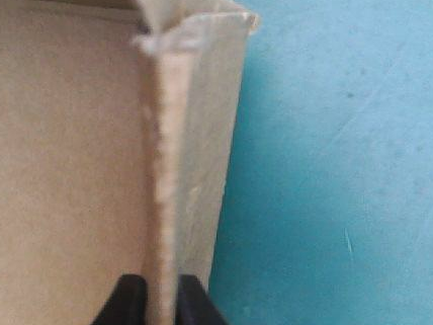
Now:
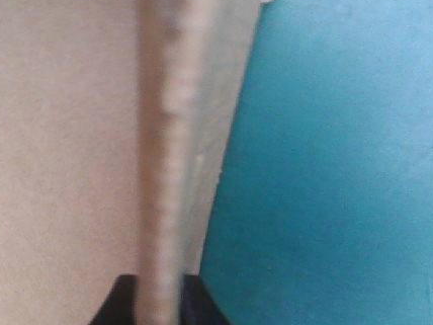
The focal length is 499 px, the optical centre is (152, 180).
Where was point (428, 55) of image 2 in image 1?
[322, 71]
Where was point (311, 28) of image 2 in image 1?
[242, 60]
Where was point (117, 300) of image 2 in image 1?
on the gripper
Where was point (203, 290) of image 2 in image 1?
on the gripper
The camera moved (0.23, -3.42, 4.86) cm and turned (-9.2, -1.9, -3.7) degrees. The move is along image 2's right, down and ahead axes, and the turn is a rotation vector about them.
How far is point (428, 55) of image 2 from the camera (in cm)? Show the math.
Match in image 1: (322, 71)
Lens distortion: small
Corrected for the turn = (322, 71) rotated by (9.2, 1.9, 3.7) degrees = (359, -6)
Shift in x = 359 - 428 = -69 px
Pixels from centre = 359 - 152 = 207 px
Depth = (focal length * move right - pixels from centre * move ahead) / shift = (499 * 0.23 - 207 * 4.86) / (-69) = (114.77 - 1006.02) / (-69) = -891.25 / (-69) = 12.9 cm
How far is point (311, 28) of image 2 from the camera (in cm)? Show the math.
Match in image 1: (242, 60)
Lens distortion: small
Corrected for the turn = (242, 60) rotated by (9.2, 1.9, 3.7) degrees = (275, -23)
Shift in y = -23 - 28 = -51 px
Pixels from centre = -23 - 180 = -203 px
Depth = (focal length * move down - pixels from centre * move ahead) / shift = (499 * (-3.42) - (-203) * 4.86) / (-51) = (-1706.58 - (-986.58)) / (-51) = -720 / (-51) = 14.1 cm
